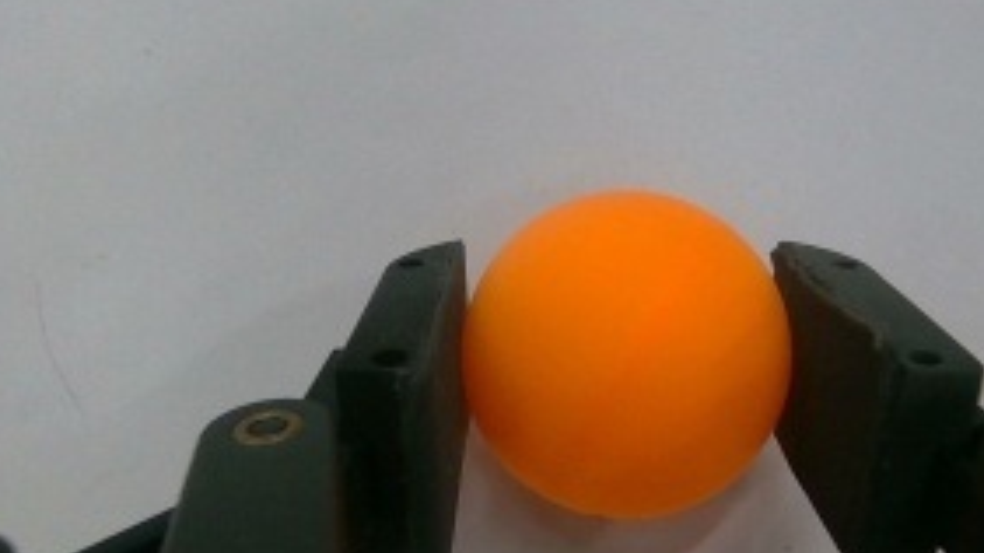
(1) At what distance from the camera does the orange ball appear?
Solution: Approximately 8.3 cm
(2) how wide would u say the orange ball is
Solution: Approximately 3.9 cm
